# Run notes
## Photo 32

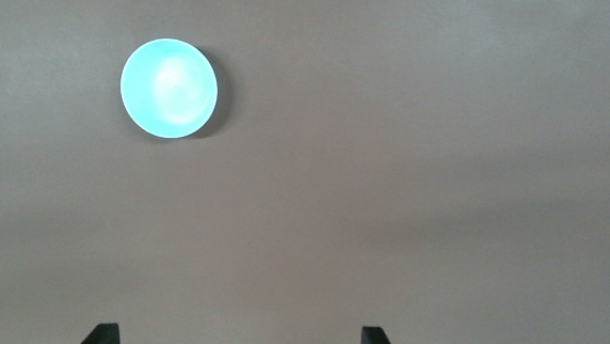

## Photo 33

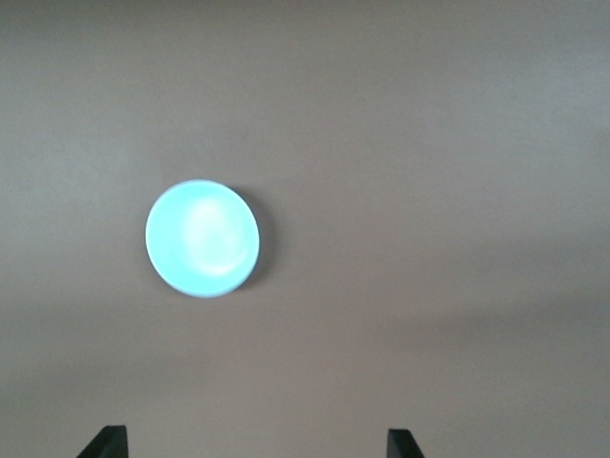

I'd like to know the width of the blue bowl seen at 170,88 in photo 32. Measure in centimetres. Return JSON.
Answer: {"answer_cm": 12.1}
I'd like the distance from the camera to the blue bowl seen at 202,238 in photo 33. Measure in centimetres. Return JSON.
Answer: {"answer_cm": 49.9}
